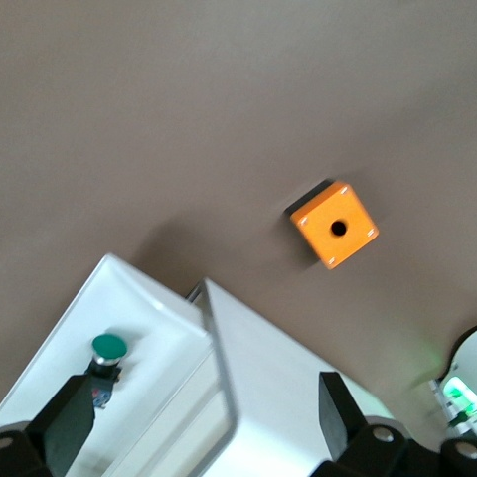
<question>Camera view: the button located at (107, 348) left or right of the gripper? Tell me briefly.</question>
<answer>The button located at (107, 348)? left.</answer>
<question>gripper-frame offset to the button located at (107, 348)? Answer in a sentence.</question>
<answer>Move 118 mm to the left, 84 mm down and 238 mm forward.</answer>
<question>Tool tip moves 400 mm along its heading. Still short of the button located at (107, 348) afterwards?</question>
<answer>No.</answer>
